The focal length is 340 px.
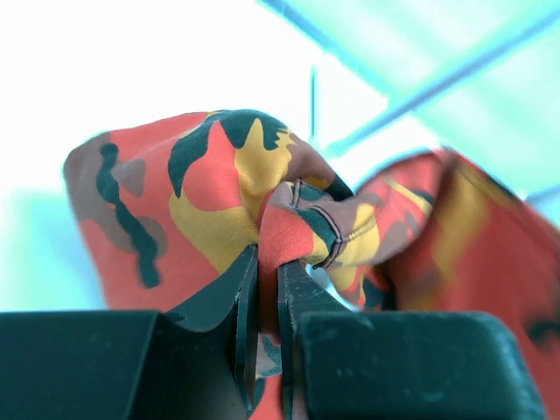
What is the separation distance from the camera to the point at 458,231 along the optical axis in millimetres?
248

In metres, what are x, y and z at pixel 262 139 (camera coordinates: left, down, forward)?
(0.009, -0.036, 0.164)

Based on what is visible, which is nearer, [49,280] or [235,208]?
[235,208]

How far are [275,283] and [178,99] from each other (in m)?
0.342

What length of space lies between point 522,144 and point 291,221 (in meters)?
0.796

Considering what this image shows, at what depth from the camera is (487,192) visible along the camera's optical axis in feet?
0.797

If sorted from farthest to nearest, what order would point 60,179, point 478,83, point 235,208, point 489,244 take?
1. point 478,83
2. point 60,179
3. point 489,244
4. point 235,208

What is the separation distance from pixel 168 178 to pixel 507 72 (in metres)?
0.663

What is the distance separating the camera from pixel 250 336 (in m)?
0.087

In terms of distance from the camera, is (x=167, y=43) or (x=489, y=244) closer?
(x=489, y=244)

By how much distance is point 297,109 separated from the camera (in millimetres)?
503

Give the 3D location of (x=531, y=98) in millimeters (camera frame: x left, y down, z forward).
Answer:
(-461, -216, 627)

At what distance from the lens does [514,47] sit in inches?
11.60

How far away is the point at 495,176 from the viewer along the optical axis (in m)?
0.815

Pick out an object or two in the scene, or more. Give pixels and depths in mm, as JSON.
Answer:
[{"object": "cloth", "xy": [211, 184], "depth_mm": 148}]

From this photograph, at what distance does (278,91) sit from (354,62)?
213 millimetres

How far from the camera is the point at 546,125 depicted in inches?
26.46

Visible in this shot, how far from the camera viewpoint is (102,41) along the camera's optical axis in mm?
368
